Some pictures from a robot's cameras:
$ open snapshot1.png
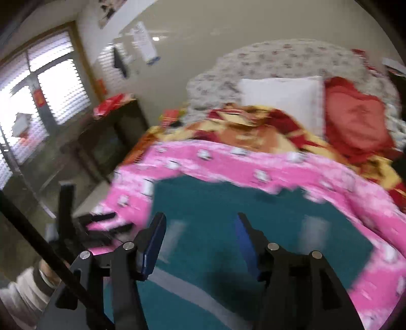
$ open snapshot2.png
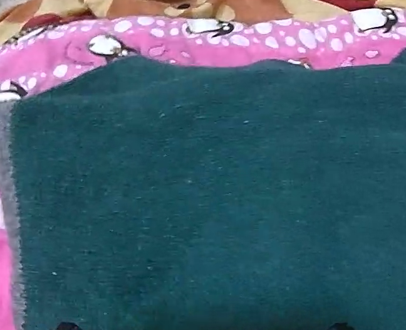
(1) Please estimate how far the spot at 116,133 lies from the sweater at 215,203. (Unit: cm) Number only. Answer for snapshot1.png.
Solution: 247.3
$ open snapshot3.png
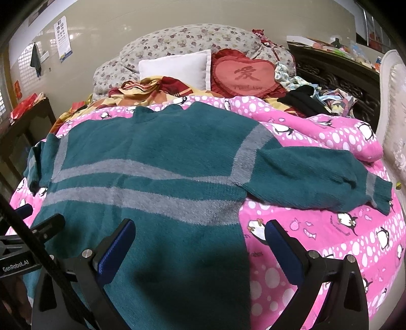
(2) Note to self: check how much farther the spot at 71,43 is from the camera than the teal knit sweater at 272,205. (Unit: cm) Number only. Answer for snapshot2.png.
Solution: 19.2
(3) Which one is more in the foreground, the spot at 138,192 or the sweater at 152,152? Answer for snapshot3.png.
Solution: spot at 138,192
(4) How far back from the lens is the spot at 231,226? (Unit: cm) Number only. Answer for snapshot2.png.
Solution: 14.9
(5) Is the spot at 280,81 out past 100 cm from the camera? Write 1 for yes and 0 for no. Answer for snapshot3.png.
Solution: 0
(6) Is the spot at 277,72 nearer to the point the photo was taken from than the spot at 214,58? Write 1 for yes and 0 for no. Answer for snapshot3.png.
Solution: 1
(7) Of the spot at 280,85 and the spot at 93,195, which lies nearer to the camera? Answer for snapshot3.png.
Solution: spot at 93,195
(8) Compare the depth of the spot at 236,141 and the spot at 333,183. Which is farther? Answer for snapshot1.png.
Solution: spot at 236,141
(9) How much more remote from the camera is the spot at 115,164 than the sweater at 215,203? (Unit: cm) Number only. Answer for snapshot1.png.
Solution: 195.6
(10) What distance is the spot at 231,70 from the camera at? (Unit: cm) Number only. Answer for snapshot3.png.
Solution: 65.0
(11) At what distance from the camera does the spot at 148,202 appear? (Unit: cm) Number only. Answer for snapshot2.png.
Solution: 15.7
